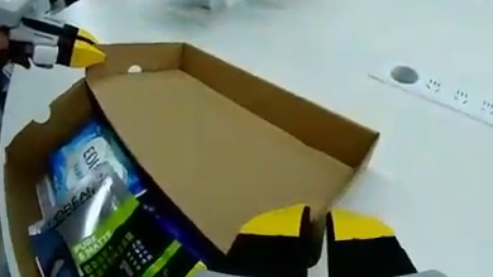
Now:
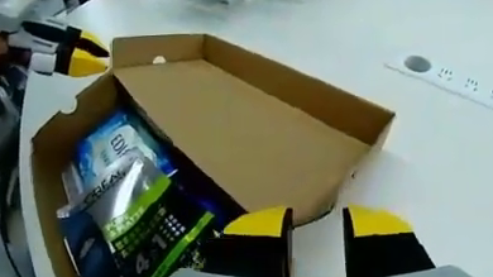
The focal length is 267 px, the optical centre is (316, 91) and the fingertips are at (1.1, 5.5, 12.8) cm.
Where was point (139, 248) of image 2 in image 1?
[108, 274]
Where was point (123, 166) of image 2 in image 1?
[92, 183]
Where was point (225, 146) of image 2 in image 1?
[195, 167]
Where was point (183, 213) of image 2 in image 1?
[150, 239]
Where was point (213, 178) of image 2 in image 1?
[178, 206]
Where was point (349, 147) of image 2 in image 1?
[331, 169]
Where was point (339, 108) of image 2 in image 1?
[321, 127]
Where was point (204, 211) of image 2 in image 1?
[171, 239]
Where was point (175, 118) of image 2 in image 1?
[144, 135]
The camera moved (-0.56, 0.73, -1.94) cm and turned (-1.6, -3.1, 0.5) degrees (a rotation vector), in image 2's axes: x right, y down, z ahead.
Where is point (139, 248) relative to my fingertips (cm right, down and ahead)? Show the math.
Match in image 1: (108, 274)
Lens distortion: too large to triangulate
Estimated depth ≈ 12.8 cm
Right of the camera ≈ -11.9 cm
Down from the camera ≈ 10.7 cm
Offset = (right, down, depth) - fingertips = (-11.9, 10.7, 12.8) - (1.1, 5.5, 12.8) = (-13.0, 5.2, 0.0) cm
Between the fingers? no
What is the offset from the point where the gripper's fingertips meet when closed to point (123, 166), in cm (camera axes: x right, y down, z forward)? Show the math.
Match in image 1: (92, 183)
Lens distortion: too large to triangulate
Estimated depth ≈ 19.4 cm
Right of the camera ≈ -18.0 cm
Down from the camera ≈ 7.0 cm
Offset = (right, down, depth) - fingertips = (-18.0, 7.0, 19.4) - (1.1, 5.5, 12.8) = (-19.1, 1.5, 6.6) cm
Between the fingers? no
